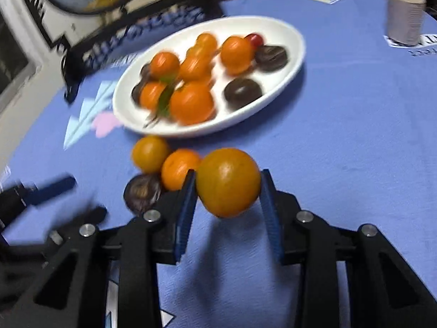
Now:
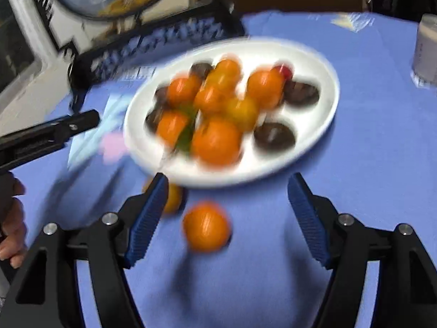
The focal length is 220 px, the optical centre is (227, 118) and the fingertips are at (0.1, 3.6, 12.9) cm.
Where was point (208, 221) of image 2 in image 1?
[183, 164]
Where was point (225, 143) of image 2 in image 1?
[200, 101]
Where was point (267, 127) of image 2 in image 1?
[237, 83]
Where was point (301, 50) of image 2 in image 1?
[272, 21]
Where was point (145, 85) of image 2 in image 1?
[132, 65]
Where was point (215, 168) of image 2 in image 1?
[192, 123]
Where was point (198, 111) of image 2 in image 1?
[180, 81]
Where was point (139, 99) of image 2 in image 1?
[126, 77]
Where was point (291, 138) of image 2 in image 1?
[258, 91]
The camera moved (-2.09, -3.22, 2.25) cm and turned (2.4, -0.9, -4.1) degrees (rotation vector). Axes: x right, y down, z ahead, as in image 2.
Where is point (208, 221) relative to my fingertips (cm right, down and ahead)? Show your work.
Match in image 1: (183, 164)
Lens distortion: too large to triangulate
Depth ≈ 14.5 cm
Right of the camera ≈ -1.4 cm
Down from the camera ≈ 7.4 cm
Offset = (right, down, depth) - fingertips = (-1.4, 7.4, 14.5) - (0.1, 3.6, 12.9) = (-1.5, 3.8, 1.6) cm
If I closed now, would that point be between the fingertips? no
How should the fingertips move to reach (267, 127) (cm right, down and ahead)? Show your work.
Match in image 1: (237, 83)
Lens distortion: small
Corrected for the turn = (237, 83) rotated by (-2.4, 0.9, 4.1) degrees = (243, 93)
Shift in y = 93 - 127 = -34 px
Pixels from centre = 93 - 118 = -25 px
Depth = (focal length × move down - pixels from centre × move ahead) / shift = (220 × (-3.22) - (-25) × 2.25) / (-34) = (-708.4 - (-56.25)) / (-34) = -652.15 / (-34) = 19.2 cm
Right of the camera = (x - centre x) × depth / focal length = (267 - 227) × 19.2 / 220 = 3.5 cm
Down from the camera = (y - centre y) × depth / focal length = (127 - 118) × 19.2 / 220 = 0.8 cm
Offset = (right, down, depth) - fingertips = (3.5, 0.8, 19.2) - (0.1, 3.6, 12.9) = (3.4, -2.8, 6.3) cm
If I closed now, would that point be between the fingertips? no
